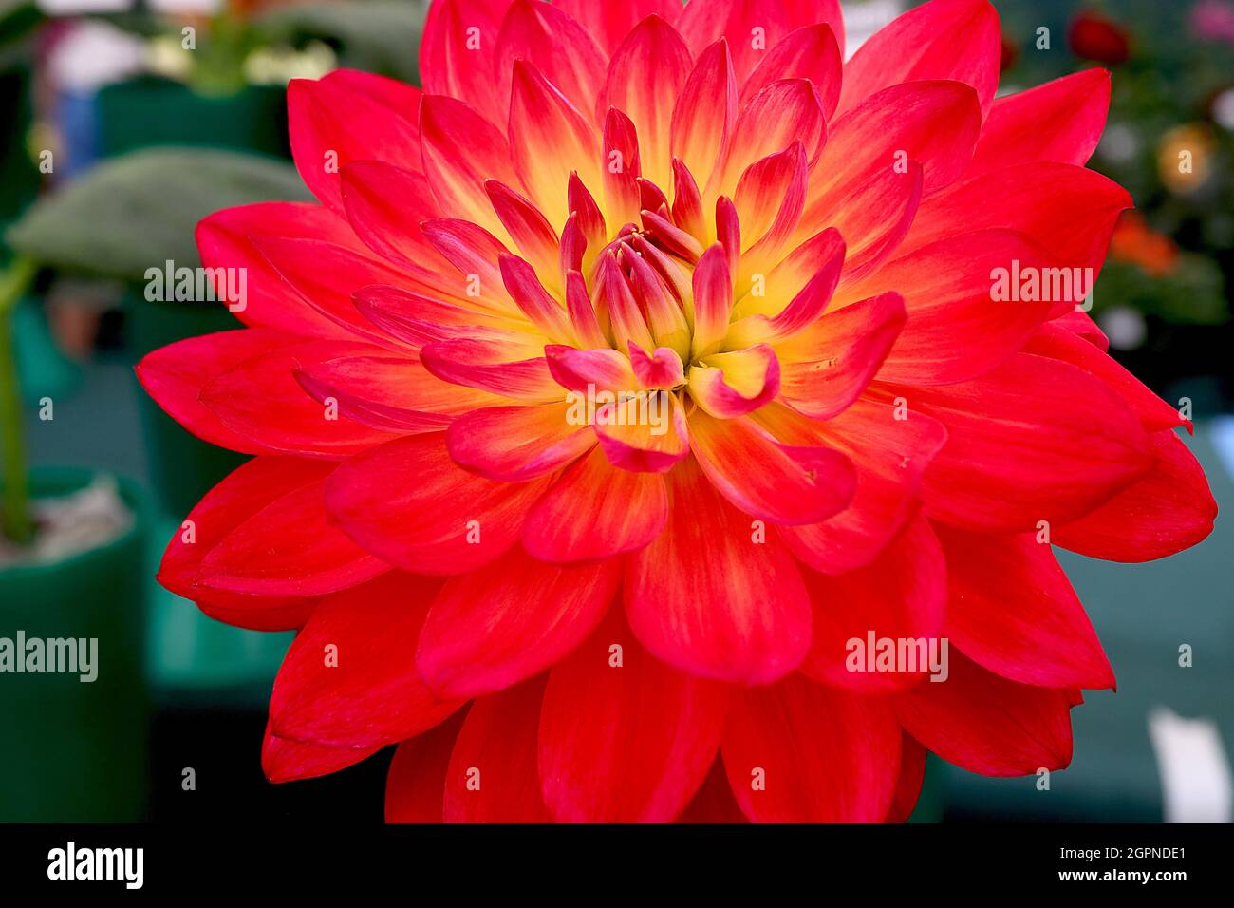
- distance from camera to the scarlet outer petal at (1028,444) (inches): 8.6
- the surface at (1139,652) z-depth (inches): 15.5
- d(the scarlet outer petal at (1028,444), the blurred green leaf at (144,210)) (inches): 7.4
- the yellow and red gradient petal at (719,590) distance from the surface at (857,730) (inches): 1.0
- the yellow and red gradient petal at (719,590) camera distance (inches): 8.8
